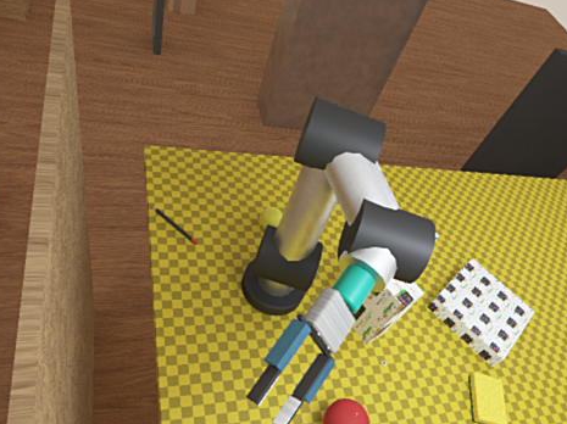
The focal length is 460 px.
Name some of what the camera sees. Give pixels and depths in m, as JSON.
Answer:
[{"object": "box", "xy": [482, 312], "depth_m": 1.055}, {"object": "sponge", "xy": [487, 401], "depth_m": 0.915}]

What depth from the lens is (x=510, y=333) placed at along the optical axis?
3.401ft

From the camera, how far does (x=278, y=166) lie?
1.257 m

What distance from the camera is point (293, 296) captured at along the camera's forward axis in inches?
37.21

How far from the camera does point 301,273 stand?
85.8 centimetres

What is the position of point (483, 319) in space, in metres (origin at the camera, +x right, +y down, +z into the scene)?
(0.469, 0.253, 1.041)

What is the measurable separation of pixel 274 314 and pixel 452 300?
434 millimetres

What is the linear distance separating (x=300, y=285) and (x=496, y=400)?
495mm

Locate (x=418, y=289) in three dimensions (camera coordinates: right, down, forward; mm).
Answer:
(264, 152, 877)

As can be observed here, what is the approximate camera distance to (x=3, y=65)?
242.2 cm

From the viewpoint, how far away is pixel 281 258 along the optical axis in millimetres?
853

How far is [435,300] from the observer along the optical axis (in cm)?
104.7

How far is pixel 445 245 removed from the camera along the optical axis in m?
1.239

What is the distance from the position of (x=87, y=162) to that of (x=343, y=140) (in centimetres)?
176.3
